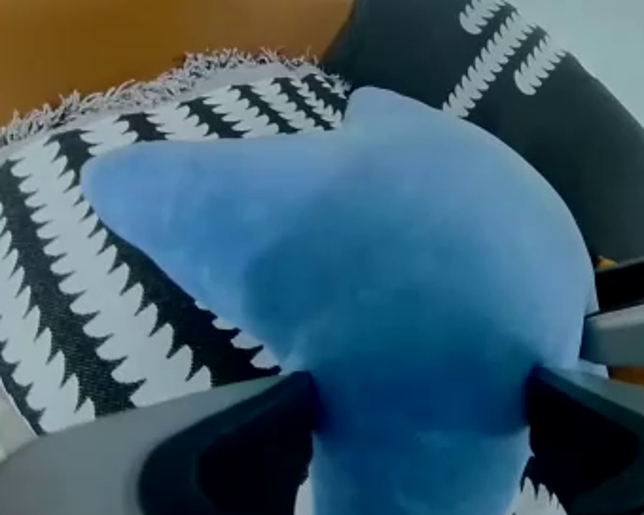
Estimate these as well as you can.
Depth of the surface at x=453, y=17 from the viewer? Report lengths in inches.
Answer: 13 inches
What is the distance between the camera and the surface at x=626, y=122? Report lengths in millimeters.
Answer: 252 millimeters
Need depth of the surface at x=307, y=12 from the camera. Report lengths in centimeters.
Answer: 35 centimeters
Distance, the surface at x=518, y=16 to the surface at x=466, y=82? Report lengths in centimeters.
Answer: 15 centimeters
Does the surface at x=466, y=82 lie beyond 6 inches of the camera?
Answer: yes
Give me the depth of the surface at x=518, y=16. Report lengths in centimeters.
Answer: 29 centimeters
